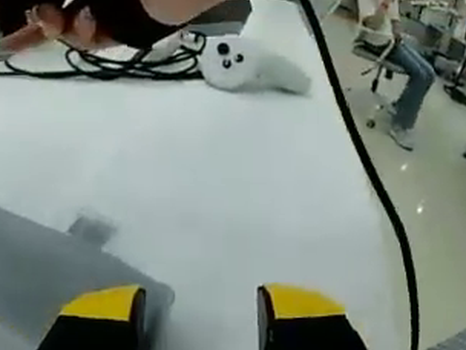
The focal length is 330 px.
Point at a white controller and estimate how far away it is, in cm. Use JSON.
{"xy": [236, 65], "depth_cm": 36.5}
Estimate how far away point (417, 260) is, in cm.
135.9
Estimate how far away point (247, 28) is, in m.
0.684
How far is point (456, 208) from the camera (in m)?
1.749
